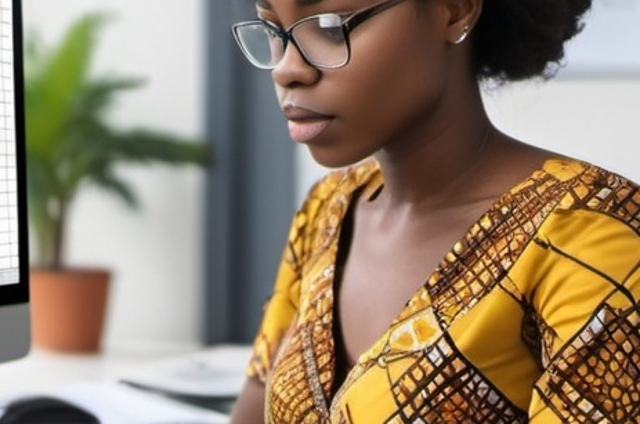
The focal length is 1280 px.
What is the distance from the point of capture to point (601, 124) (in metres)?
2.61

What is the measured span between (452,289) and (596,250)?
0.40 ft

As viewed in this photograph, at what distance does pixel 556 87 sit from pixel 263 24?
1644mm

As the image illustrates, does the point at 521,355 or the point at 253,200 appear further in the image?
the point at 253,200

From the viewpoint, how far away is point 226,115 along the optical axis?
2642 millimetres

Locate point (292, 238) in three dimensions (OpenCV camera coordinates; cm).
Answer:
(-3, 3, 128)

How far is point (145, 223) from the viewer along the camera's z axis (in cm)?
269

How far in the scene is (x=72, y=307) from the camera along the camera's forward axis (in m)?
2.27

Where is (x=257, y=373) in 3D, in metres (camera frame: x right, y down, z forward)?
(-0.06, 0.15, 1.22)

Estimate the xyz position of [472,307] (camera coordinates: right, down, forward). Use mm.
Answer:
(109, 69, 945)

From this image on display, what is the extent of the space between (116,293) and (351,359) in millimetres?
1678

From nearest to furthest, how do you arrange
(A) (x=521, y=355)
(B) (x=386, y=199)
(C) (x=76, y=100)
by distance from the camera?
(A) (x=521, y=355), (B) (x=386, y=199), (C) (x=76, y=100)

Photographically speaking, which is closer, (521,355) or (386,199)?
(521,355)

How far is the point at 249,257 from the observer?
2718mm

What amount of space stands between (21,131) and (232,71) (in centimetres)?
136

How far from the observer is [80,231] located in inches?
106

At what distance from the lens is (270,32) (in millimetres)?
1032

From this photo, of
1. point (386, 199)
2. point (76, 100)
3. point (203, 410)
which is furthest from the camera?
point (76, 100)

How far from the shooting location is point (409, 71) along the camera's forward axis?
1017 mm

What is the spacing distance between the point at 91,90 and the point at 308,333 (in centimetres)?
147

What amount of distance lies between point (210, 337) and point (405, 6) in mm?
1745

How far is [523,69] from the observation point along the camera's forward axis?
1140 mm
